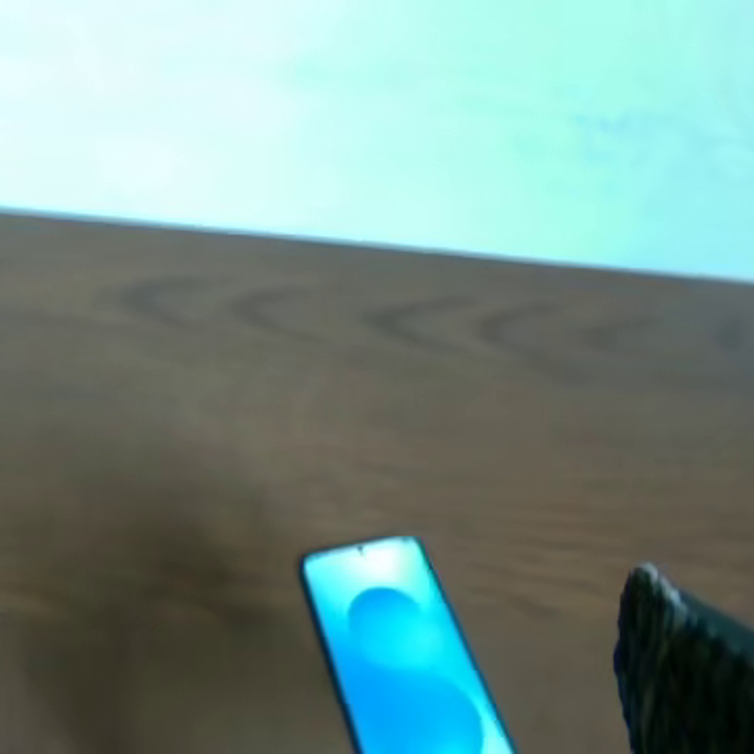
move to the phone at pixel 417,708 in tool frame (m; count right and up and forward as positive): [0.059, -0.224, 0.160]
